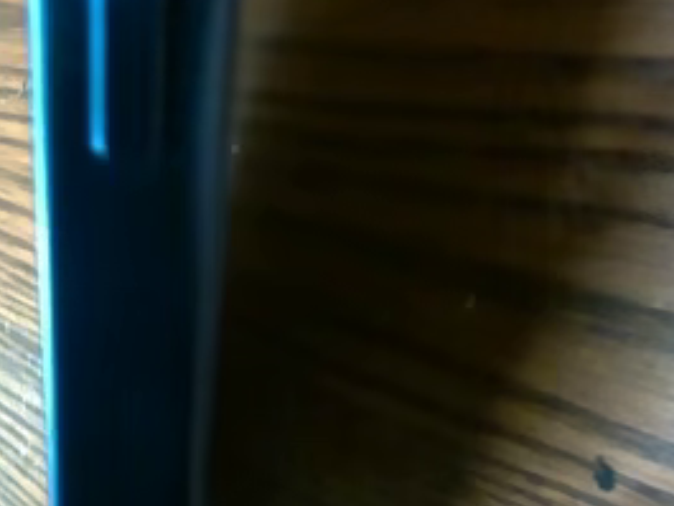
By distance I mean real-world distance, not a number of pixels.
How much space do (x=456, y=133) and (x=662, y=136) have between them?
0.063 feet

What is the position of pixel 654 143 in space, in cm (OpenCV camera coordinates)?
(2.6, -0.9, 7.8)

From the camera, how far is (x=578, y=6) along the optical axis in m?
0.08

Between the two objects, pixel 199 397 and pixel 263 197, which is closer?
pixel 199 397

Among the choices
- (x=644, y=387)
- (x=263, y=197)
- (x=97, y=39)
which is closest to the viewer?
(x=97, y=39)

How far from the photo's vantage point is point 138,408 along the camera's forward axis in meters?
0.06

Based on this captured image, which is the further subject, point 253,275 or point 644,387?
point 253,275

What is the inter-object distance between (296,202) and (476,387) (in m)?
0.03

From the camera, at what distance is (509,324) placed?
0.09 meters

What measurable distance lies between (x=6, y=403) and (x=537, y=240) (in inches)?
4.55

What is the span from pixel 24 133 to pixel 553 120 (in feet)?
0.32

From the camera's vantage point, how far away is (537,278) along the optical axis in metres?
0.09

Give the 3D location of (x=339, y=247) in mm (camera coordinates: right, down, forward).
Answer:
(0, -1, 100)

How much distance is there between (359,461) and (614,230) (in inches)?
1.58

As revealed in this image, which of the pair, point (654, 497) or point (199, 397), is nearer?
point (199, 397)

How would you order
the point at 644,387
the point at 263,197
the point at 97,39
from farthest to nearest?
the point at 263,197
the point at 644,387
the point at 97,39

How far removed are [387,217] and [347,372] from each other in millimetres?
19

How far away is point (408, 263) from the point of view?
9.4 centimetres

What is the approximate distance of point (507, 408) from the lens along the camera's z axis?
0.292 ft

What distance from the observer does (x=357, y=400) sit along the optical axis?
0.330 ft

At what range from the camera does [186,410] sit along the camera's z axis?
0.190 feet

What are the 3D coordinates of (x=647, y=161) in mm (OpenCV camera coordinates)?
(26, -8, 78)

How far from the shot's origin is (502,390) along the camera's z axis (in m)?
0.09
